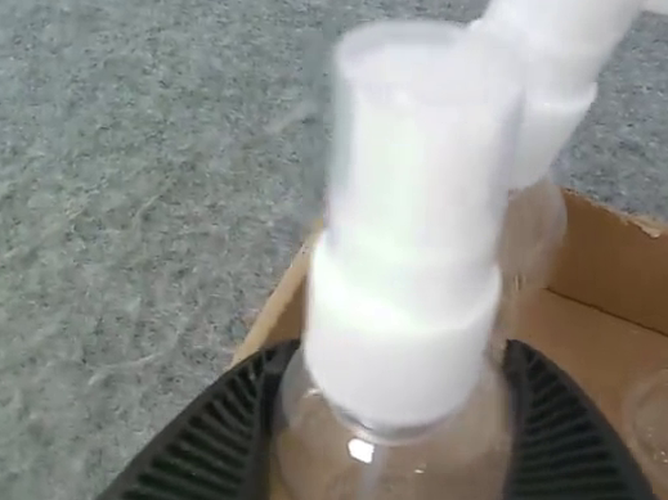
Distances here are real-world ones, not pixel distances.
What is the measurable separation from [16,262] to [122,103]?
10.9cm

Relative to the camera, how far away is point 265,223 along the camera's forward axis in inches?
11.51

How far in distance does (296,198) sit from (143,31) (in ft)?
0.545

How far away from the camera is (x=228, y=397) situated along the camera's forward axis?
109 mm

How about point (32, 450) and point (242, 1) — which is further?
point (242, 1)

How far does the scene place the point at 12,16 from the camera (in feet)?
1.262

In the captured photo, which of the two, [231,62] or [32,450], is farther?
[231,62]

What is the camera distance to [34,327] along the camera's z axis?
266 millimetres

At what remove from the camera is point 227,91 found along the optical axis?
343 mm

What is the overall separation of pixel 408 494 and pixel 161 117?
28.2 cm

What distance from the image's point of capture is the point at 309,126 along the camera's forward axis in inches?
12.89

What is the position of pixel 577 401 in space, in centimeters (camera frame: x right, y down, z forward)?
(4.4, 2.7, 10.2)

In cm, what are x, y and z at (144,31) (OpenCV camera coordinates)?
(-11.8, -13.7, 37.4)

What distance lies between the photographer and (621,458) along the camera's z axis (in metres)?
0.088

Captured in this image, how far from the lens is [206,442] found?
0.323 feet

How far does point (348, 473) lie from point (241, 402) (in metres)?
0.023

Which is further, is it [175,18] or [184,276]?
[175,18]
